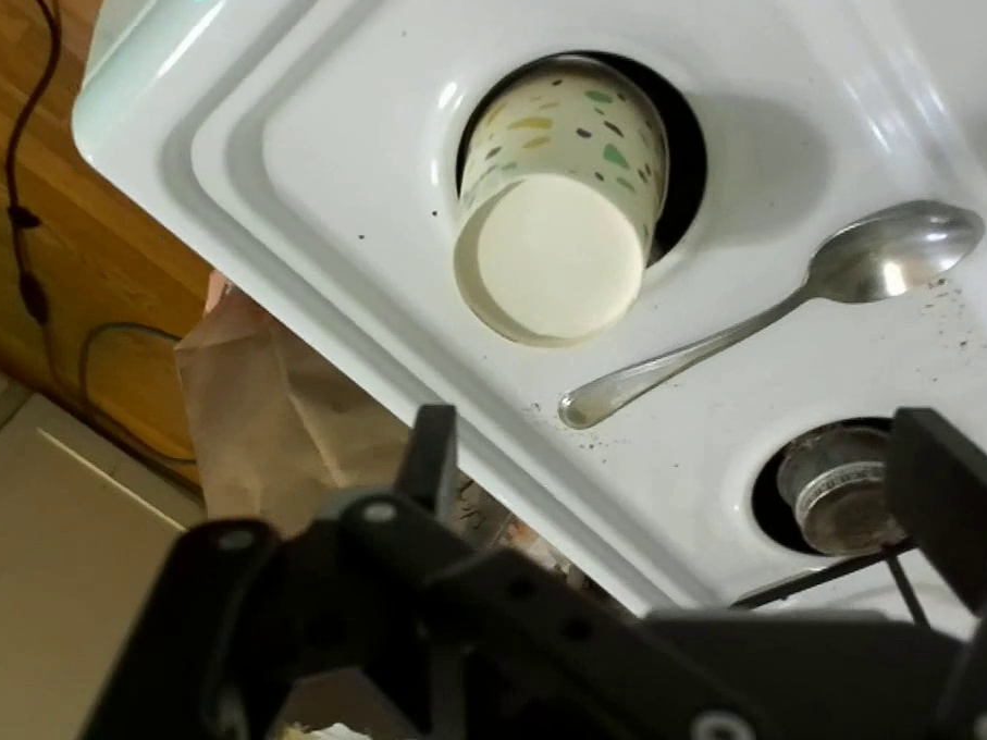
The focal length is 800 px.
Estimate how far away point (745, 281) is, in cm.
34.7
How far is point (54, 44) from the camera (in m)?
1.218
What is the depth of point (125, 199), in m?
1.364
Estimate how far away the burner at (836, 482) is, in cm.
41.2
